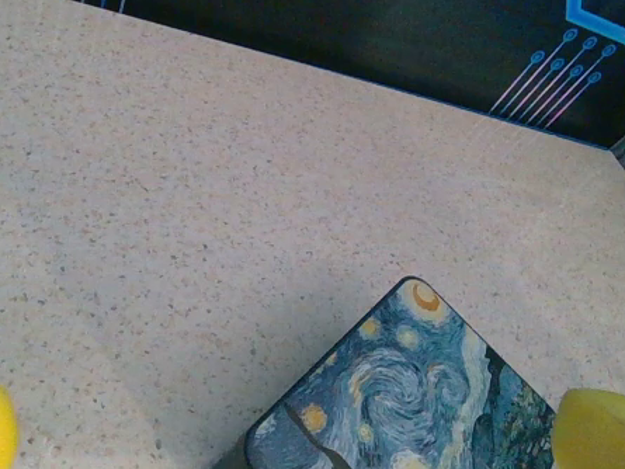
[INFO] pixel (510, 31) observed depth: 66 centimetres
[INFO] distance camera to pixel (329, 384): 28 centimetres
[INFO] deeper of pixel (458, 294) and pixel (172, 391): pixel (458, 294)
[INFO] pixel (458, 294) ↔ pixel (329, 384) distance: 24 centimetres
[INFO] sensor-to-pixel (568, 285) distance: 57 centimetres
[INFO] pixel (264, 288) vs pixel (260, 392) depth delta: 5 centimetres
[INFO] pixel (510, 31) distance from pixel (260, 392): 54 centimetres
